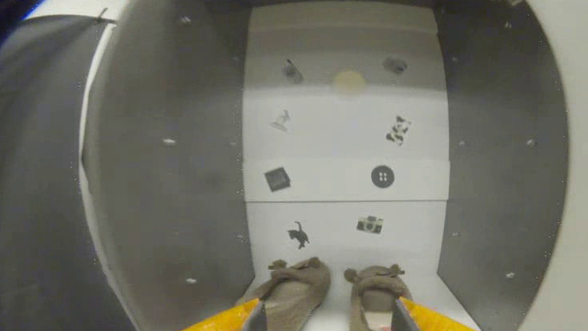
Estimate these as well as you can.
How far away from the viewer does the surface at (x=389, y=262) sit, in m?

0.41 m

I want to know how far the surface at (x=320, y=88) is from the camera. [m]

0.44 m

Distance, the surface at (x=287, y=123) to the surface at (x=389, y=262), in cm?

33 cm

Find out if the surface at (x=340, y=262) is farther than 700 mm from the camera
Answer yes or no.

no

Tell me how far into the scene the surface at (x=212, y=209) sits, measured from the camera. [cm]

33 cm

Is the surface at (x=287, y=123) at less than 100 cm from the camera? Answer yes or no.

yes

